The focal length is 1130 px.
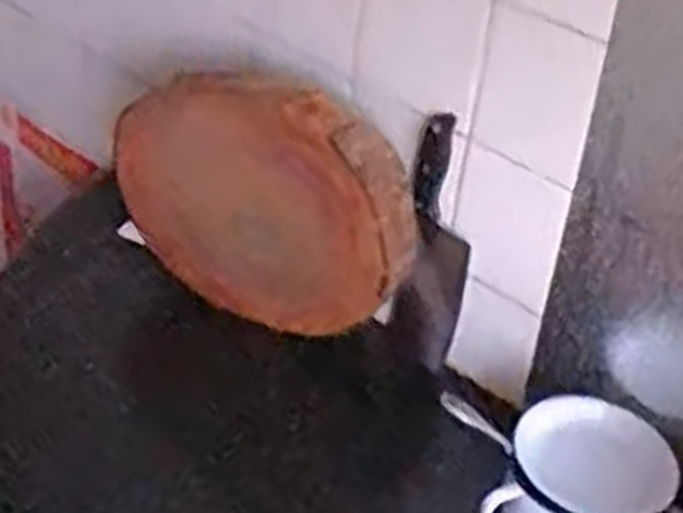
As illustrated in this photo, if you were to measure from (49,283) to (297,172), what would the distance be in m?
0.35

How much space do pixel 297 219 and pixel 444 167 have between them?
0.609ft

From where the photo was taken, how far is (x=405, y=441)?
1213mm

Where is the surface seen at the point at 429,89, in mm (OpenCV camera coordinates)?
(83, -158, 1065)

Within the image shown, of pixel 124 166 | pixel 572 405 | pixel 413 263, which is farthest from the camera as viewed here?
pixel 124 166

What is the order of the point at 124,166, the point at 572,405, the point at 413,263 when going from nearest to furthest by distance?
1. the point at 572,405
2. the point at 413,263
3. the point at 124,166

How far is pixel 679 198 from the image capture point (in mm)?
940

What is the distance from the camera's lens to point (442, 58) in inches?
40.93

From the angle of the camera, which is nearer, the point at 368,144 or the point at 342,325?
the point at 368,144

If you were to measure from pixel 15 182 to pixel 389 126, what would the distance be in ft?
2.91

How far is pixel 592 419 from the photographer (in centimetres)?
99.4

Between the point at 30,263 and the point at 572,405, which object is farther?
the point at 30,263

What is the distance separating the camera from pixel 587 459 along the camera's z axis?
3.225 feet

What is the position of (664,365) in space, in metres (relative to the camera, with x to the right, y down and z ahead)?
(0.296, 0.100, 1.030)

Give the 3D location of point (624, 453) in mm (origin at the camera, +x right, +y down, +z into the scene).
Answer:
(244, 170, 975)

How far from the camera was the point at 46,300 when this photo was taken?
4.272 feet

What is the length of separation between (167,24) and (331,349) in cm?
82.6

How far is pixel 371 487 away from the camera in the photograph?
123.0cm

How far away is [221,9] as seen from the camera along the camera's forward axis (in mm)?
1838

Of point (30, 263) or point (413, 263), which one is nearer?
point (413, 263)

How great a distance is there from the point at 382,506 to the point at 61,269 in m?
0.45

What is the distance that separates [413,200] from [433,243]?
0.171 ft

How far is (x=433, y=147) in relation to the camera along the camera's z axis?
1.06 meters
